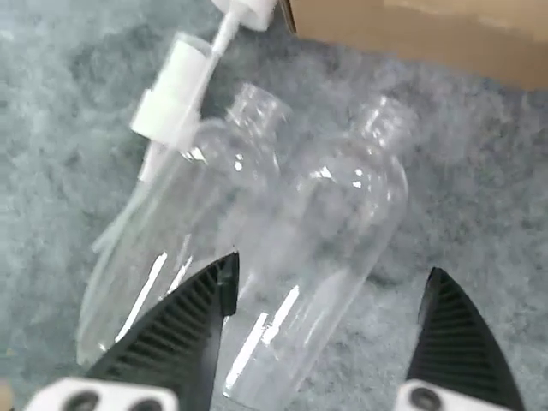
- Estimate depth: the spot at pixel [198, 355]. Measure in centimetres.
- I'd estimate 9.0 centimetres.
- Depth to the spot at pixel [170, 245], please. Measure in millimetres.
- Approximately 174 millimetres.
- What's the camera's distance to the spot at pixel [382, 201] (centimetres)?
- 15.9 centimetres.
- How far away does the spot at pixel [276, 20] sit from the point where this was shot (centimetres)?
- The depth is 16.5 centimetres.
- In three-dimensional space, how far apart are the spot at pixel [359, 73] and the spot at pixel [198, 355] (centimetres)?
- Looks like 12.5 centimetres.
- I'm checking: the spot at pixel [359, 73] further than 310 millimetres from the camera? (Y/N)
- N
